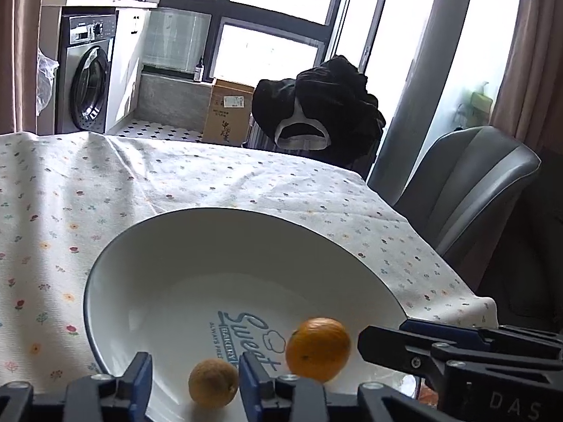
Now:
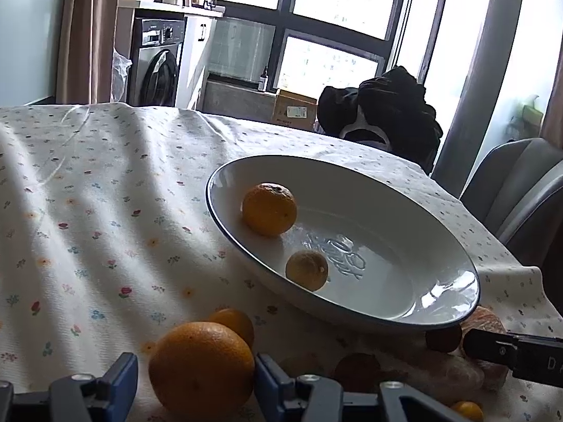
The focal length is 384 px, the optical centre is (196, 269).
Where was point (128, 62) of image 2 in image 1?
[55, 63]
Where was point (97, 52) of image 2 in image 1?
[20, 58]
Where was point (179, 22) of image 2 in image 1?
[110, 16]
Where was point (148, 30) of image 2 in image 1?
[77, 28]
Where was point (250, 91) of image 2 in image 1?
[186, 82]
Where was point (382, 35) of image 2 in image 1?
[322, 19]
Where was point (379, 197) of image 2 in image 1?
[306, 250]
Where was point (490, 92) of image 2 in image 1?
[436, 79]
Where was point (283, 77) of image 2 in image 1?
[219, 67]
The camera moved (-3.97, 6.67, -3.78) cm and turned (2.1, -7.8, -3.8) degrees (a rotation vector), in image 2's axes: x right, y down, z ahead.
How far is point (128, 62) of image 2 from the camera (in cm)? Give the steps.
In image 1: (55, 63)
Lens distortion: too large to triangulate
Depth: about 135.4 cm
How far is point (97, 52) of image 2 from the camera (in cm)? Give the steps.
In image 1: (20, 58)
Lens distortion: too large to triangulate
Depth: about 111.4 cm
